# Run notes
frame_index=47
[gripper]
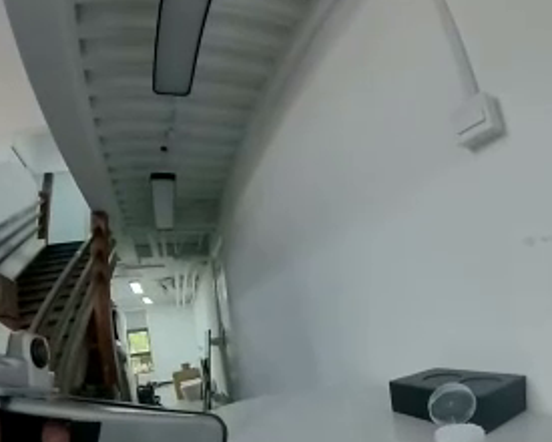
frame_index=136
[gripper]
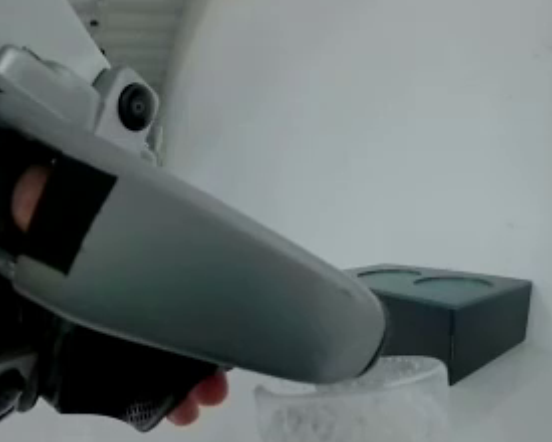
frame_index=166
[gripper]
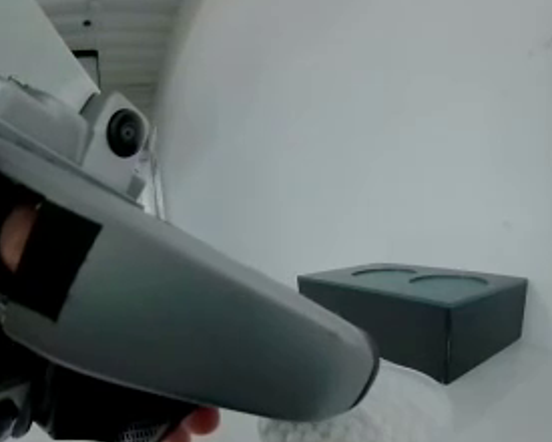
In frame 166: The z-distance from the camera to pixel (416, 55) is 0.4m.
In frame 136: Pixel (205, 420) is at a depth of 0.2m.
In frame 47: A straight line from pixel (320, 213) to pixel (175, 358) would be 3.9m long.
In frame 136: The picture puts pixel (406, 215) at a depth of 0.4m.
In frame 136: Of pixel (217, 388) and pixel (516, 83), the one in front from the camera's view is pixel (217, 388).
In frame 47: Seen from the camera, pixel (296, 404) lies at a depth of 0.7m.
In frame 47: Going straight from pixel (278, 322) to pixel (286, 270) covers 0.3m.
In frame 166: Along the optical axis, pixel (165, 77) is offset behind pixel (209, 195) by 1.1m.
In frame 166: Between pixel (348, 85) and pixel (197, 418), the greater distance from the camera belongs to pixel (348, 85).
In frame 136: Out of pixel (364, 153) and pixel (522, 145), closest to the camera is pixel (522, 145).
